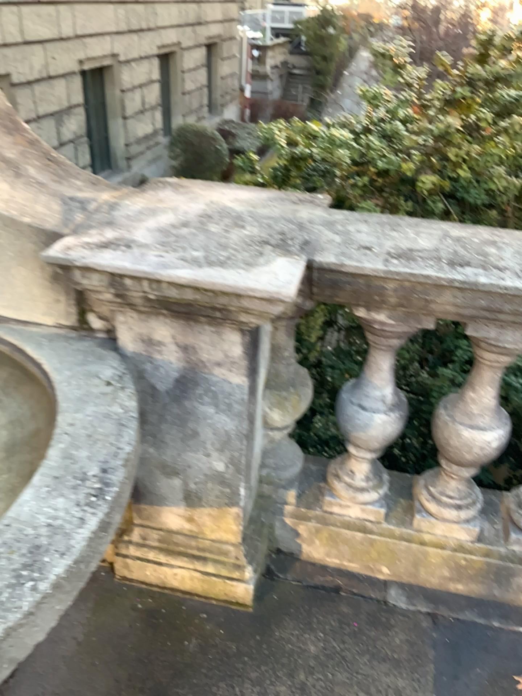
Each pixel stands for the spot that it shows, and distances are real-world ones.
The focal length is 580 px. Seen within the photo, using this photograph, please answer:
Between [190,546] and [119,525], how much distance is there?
0.72ft

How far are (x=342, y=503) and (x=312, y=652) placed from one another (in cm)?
41

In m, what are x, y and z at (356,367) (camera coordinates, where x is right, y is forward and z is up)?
(0.40, 2.44, -0.11)

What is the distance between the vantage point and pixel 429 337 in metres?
2.57

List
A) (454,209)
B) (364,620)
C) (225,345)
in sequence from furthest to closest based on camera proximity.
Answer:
(454,209) → (364,620) → (225,345)

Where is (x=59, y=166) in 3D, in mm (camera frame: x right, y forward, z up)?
(-550, 1596, 480)

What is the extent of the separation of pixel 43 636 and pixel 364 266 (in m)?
1.20

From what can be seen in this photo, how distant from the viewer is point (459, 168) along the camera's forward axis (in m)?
2.00

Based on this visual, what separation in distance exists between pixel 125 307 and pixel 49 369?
0.24 metres

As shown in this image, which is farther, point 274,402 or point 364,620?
point 364,620

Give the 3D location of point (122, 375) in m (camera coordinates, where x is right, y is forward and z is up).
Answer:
(-0.30, 1.28, -0.08)

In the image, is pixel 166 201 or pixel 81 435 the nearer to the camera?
pixel 81 435

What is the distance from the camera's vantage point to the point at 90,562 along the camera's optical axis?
920 millimetres

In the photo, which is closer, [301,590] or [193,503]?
[193,503]

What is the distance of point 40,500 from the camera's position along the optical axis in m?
0.97

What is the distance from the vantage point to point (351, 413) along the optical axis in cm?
164

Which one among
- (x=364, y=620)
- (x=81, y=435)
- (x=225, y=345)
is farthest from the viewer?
(x=364, y=620)

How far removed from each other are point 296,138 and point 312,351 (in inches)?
34.3

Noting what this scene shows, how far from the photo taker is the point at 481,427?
60.4 inches

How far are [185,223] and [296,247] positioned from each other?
0.28 m

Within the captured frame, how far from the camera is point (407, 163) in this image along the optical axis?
80.0 inches

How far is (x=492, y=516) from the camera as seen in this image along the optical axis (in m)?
1.70

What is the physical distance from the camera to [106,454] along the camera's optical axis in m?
1.07
